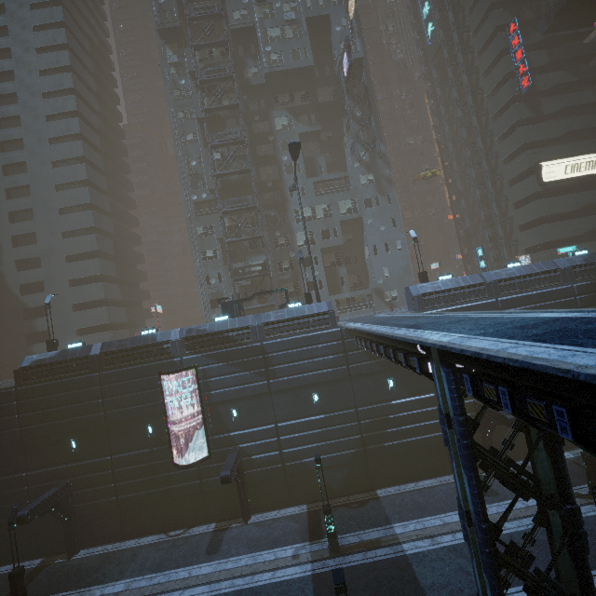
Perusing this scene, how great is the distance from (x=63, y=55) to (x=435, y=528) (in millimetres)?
61248

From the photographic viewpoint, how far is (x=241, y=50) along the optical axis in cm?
3675

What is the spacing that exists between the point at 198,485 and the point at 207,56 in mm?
45890

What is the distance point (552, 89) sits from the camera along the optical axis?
1458 inches

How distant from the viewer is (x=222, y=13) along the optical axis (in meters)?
35.7

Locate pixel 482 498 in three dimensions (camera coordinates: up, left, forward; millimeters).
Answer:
(-5724, -5273, 8500)

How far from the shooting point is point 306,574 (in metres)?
15.7

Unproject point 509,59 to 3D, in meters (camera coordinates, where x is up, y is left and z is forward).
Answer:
(28.88, -25.62, 36.03)

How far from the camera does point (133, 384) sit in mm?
21578

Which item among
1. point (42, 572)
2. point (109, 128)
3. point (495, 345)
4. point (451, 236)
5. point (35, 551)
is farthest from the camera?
point (451, 236)

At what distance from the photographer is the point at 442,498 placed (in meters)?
19.4

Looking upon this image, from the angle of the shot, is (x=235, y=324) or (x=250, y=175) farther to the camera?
(x=250, y=175)

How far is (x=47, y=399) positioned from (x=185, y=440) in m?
10.3

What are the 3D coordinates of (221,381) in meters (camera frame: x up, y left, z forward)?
(-6.07, 5.60, 21.70)

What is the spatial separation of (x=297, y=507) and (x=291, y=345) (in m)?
11.5

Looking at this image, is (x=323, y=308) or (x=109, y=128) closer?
(x=323, y=308)

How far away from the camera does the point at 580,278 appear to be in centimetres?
2314

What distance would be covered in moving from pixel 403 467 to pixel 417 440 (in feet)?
7.36

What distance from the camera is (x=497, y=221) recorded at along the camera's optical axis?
38969 mm

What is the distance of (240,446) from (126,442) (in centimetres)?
829

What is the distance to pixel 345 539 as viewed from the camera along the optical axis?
1750 centimetres

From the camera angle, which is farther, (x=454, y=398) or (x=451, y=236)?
(x=451, y=236)

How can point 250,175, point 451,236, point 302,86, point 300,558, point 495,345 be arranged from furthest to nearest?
point 451,236 → point 302,86 → point 250,175 → point 300,558 → point 495,345
